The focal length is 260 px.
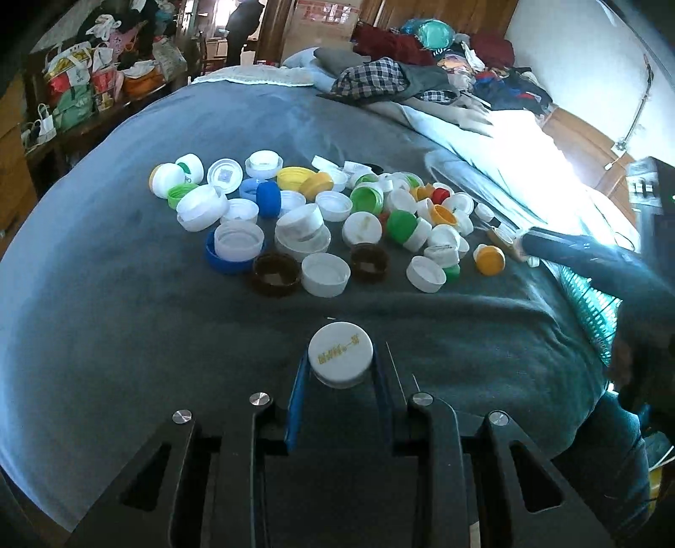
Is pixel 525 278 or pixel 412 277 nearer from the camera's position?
pixel 412 277

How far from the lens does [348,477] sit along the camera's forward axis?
95mm

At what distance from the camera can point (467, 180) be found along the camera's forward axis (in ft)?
1.480

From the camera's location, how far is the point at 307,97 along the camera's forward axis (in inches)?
22.69

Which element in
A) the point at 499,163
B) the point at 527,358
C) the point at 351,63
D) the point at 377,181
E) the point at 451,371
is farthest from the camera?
the point at 351,63

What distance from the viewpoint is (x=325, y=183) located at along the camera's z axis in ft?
0.756

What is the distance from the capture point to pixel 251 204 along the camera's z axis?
0.618 ft

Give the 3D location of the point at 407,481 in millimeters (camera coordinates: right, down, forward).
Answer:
(35, 98, 98)

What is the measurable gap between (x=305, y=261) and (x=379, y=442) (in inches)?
4.51

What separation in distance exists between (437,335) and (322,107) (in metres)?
0.598

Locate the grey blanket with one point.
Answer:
[127, 337]

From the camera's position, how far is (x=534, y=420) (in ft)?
0.439

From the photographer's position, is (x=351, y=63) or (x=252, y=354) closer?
(x=252, y=354)

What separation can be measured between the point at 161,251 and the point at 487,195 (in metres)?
0.535

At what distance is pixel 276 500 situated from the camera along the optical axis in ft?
0.271

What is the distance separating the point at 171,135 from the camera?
0.267m

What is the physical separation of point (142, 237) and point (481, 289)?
28.6 centimetres

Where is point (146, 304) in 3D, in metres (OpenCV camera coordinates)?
(-0.114, 0.011, 0.123)
